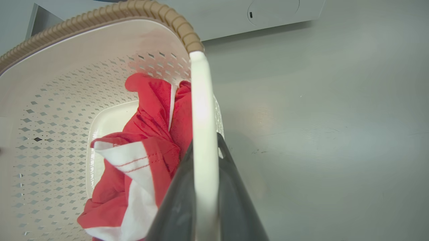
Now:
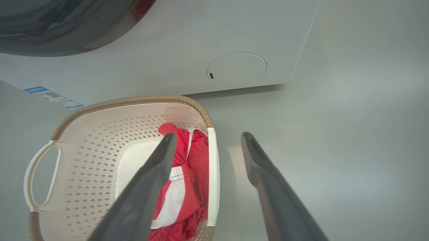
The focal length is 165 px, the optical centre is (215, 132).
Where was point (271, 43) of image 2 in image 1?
out of view
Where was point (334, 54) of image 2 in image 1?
out of view
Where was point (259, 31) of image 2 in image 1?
out of view
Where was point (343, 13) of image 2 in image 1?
out of view
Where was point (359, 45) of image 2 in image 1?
out of view
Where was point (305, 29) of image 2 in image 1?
out of view
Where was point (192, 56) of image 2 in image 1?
out of view
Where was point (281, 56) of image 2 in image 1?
out of view
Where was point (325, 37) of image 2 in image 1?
out of view
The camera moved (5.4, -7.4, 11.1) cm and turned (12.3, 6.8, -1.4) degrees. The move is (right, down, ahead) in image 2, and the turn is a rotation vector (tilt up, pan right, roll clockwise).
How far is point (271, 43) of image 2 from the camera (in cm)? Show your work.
Match in image 1: out of view, so can't triangulate
Depth ≈ 23.9 cm
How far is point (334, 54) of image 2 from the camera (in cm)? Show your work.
Match in image 1: out of view, so can't triangulate
Depth ≈ 37.1 cm
